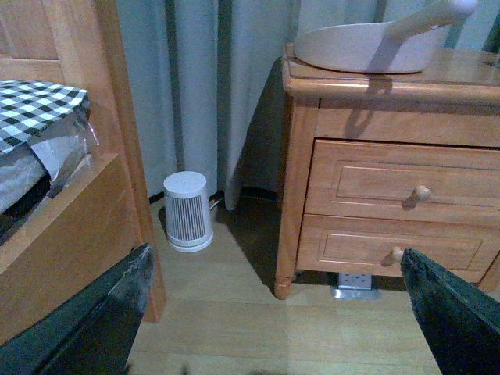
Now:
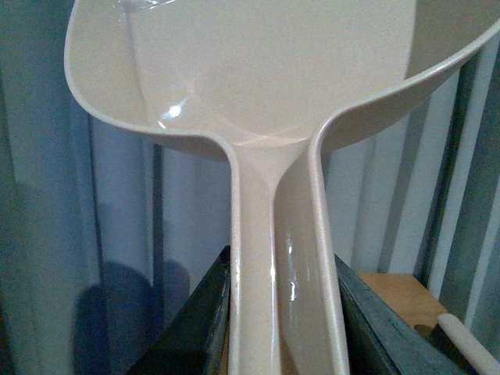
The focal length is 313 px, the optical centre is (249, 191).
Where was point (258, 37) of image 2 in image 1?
out of view
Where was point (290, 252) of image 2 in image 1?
moved
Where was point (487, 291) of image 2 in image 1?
out of view
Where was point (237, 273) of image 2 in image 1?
moved
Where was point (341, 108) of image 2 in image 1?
moved
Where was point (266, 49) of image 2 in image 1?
out of view
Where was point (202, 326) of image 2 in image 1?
on the gripper
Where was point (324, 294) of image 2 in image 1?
moved
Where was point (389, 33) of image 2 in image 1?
out of view
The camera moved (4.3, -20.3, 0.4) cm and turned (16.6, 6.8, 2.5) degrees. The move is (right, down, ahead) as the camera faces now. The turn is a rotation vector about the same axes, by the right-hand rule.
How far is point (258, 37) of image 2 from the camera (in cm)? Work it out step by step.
In image 1: out of view, so can't triangulate
Depth by eye ≈ 19.1 cm
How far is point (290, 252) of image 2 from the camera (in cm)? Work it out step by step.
In image 1: it moved, so can't triangulate
Depth by eye ≈ 9.0 cm
